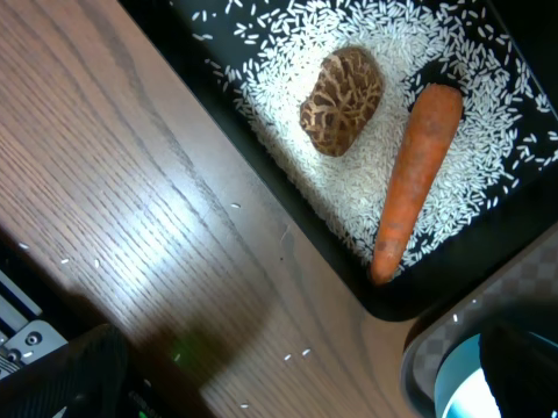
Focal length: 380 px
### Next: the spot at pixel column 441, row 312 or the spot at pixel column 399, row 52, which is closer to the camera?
the spot at pixel column 399, row 52

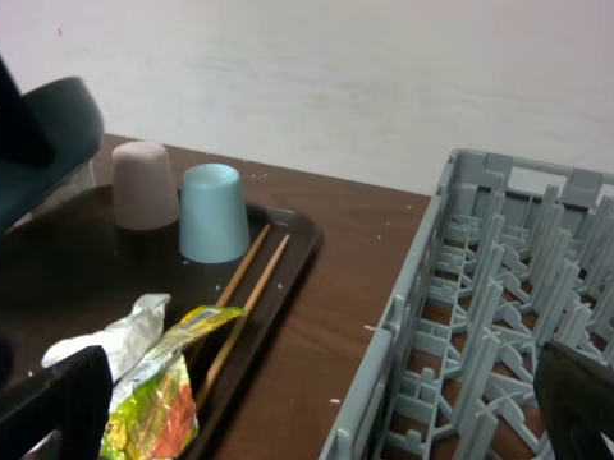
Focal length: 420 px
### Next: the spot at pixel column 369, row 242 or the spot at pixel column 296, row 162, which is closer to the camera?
the spot at pixel column 369, row 242

